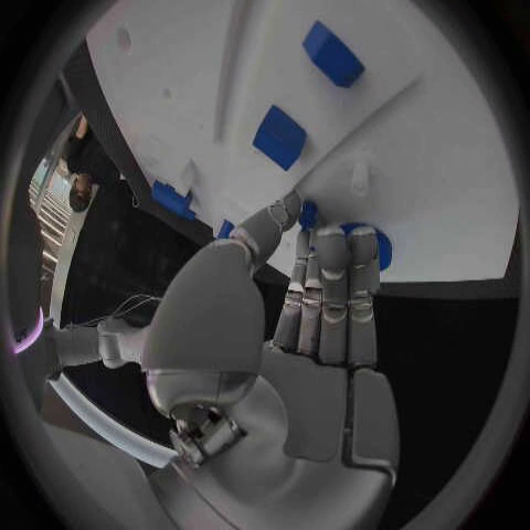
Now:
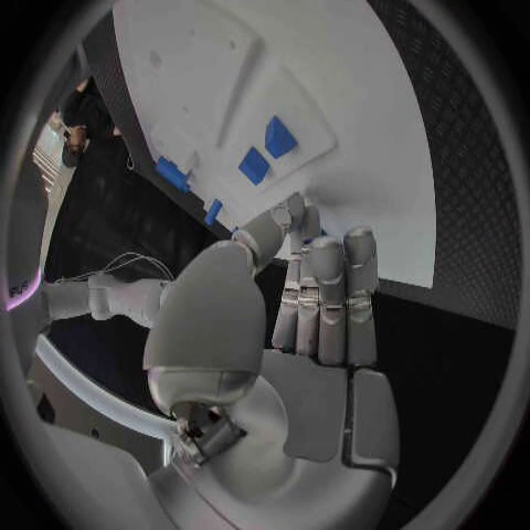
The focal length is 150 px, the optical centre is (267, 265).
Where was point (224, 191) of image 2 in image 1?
[237, 211]
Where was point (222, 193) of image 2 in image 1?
[234, 214]
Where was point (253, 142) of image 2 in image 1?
[272, 100]
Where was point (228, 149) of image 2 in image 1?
[232, 136]
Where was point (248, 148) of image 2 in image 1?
[266, 110]
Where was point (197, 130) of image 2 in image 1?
[187, 123]
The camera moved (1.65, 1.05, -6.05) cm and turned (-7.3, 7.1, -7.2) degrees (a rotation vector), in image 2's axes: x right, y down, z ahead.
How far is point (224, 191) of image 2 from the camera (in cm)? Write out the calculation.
Match in image 1: (237, 211)
Lens distortion: too large to triangulate
Depth ≈ 21.8 cm
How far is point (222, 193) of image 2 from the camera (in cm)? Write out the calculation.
Match in image 1: (234, 214)
Lens distortion: too large to triangulate
Depth ≈ 22.3 cm
